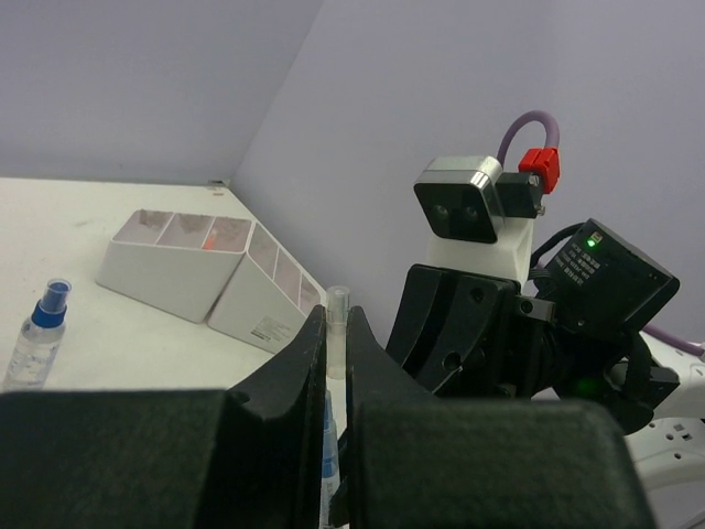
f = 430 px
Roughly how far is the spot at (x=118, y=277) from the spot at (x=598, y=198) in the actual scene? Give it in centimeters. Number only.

69

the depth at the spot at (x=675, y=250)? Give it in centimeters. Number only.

61

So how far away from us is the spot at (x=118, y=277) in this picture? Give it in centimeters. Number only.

53

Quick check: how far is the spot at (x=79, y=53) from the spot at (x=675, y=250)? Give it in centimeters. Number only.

89

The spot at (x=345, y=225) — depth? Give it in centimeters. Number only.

87

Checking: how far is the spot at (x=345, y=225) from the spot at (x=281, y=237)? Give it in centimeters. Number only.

16

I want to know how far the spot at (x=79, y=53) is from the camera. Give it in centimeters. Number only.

59

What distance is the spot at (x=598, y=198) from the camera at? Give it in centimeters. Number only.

65

